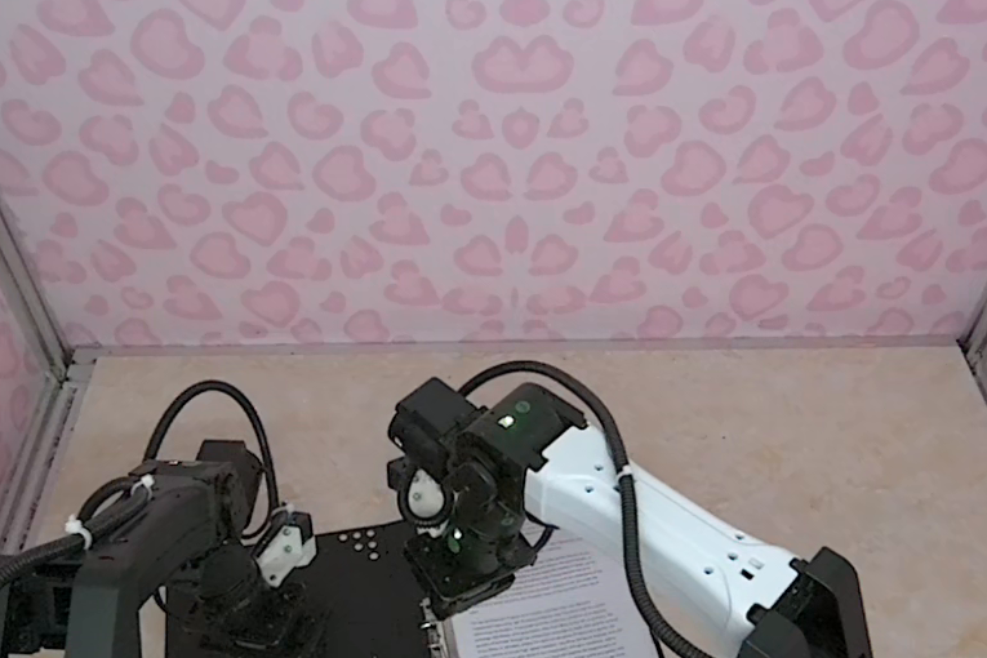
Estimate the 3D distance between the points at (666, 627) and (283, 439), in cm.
69.7
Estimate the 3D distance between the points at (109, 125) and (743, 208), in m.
0.71
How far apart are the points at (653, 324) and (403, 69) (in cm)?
46.8
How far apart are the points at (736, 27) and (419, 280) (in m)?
0.45
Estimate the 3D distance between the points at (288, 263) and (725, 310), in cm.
55.2
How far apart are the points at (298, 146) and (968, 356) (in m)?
0.88
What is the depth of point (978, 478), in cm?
110.5
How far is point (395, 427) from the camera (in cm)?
76.2
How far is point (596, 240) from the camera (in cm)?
114.7
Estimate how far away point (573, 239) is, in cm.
114.7
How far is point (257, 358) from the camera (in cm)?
122.5
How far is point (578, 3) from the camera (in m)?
0.94
